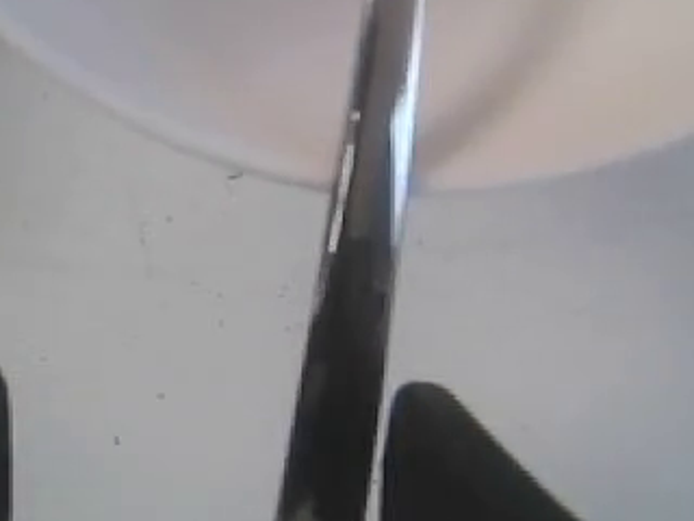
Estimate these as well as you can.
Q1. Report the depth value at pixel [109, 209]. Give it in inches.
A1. roughly 6.5 inches

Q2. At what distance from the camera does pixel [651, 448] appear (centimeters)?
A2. roughly 21.6 centimeters

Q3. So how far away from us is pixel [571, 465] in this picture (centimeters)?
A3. roughly 21.4 centimeters

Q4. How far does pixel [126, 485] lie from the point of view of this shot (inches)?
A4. roughly 7.8 inches

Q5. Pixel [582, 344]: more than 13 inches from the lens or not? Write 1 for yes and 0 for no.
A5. 0

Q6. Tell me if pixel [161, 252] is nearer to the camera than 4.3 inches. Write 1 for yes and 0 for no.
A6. 0

